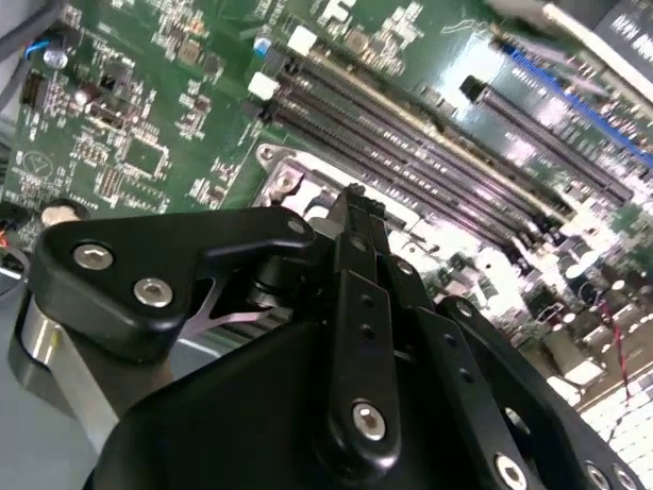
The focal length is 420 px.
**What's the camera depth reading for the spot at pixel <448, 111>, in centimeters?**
17.3 cm

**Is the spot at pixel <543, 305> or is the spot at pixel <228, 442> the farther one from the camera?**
The spot at pixel <543, 305>

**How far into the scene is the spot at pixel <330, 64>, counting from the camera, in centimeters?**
15.9 cm

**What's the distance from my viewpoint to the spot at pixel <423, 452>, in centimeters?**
7.1 cm

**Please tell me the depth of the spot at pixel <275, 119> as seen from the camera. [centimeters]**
17.0 cm

